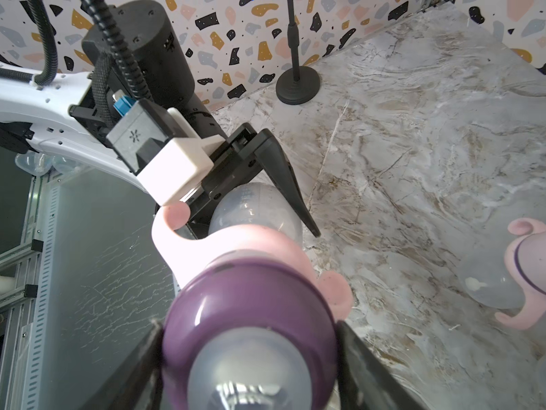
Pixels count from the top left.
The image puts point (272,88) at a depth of 638 millimetres.
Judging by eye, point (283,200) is 189 millimetres from the camera.
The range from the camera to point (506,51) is 552 millimetres.
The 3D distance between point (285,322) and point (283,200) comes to 120 millimetres.
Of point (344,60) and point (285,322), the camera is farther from point (344,60).
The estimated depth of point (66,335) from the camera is 471 millimetres.
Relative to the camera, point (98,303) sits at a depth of 486 millimetres.
